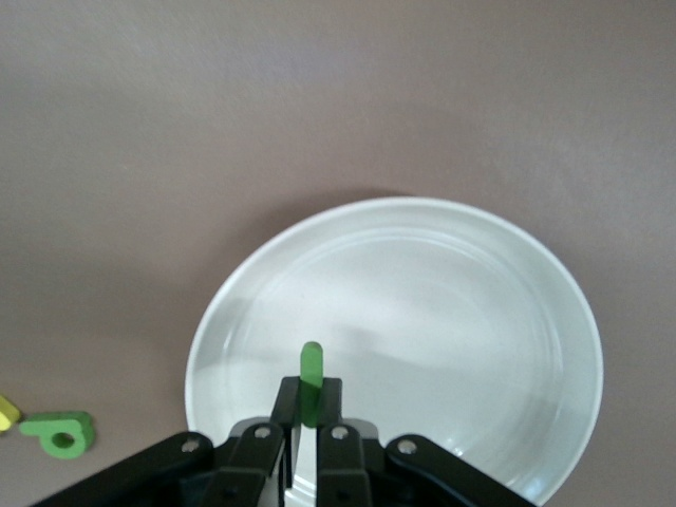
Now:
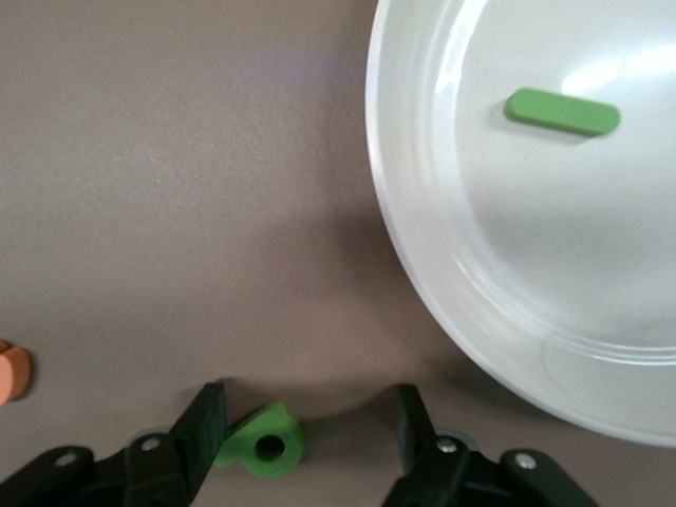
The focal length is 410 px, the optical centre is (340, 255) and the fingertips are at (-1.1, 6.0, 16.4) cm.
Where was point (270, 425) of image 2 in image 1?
[70, 428]
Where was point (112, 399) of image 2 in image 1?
out of view
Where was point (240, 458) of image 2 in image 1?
[39, 435]
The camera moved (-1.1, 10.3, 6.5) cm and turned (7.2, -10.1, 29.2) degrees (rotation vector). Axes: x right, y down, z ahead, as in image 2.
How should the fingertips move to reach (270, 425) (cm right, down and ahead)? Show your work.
Same point in image 1: (70, 428)
Lens distortion: small
With the camera's turn undone = (70, 428) rotated by (-7.2, 10.1, -29.2) degrees = (271, 570)
Disparity in y = 570 − 425 = 145 px
Pixels from centre = 570 − 255 = 315 px
Depth = (focal length × move down − pixels from centre × move ahead) / disparity = (410 × 10.3 − 315 × 6.5) / 145 = (4223 − 2047.5) / 145 = 2175.5 / 145 = 15.0 cm
Right of the camera = (x − centre x) × depth / focal length = (270 − 340) × 15.0 / 410 = -2.6 cm
Down from the camera = (y − centre y) × depth / focal length = (425 − 255) × 15.0 / 410 = 6.2 cm
Offset = (right, down, depth) − fingertips = (-2.6, 6.2, 15.0) − (-1.1, 6.0, 16.4) = (-1.5, 0.2, -1.4) cm
Would the fingertips close on that exact spot? yes
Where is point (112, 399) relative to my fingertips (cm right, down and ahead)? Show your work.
Same point in image 1: out of view, so can't triangulate
Estimated depth ≈ 15.6 cm
Right of the camera ≈ -8.8 cm
Down from the camera ≈ 5.6 cm
Offset = (right, down, depth) − fingertips = (-8.8, 5.6, 15.6) − (-1.1, 6.0, 16.4) = (-7.7, -0.4, -0.8) cm
Would the fingertips close on that exact spot? no
